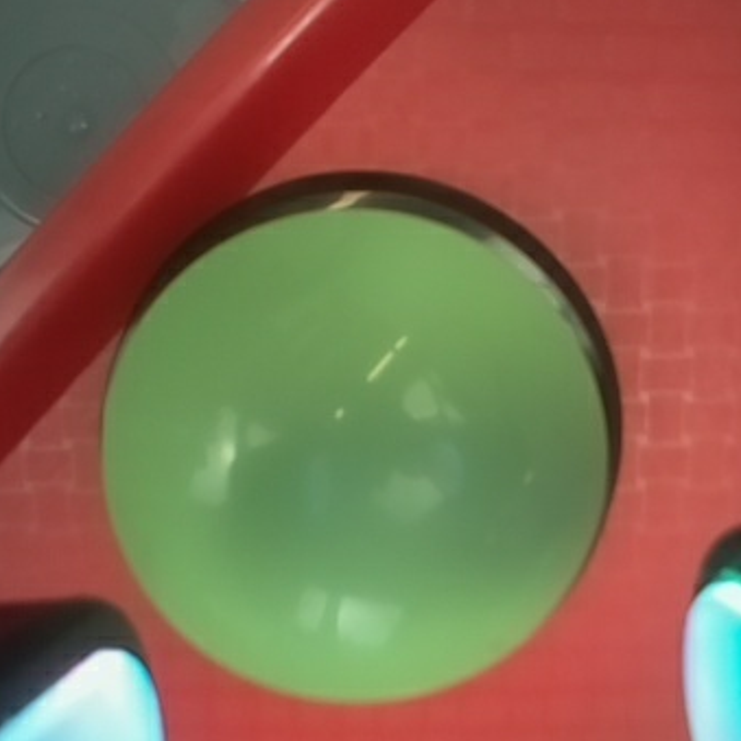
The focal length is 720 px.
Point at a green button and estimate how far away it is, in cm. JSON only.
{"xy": [357, 460], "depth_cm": 9.7}
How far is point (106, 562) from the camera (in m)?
0.132
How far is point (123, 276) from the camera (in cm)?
11.9
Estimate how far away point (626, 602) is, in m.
0.136
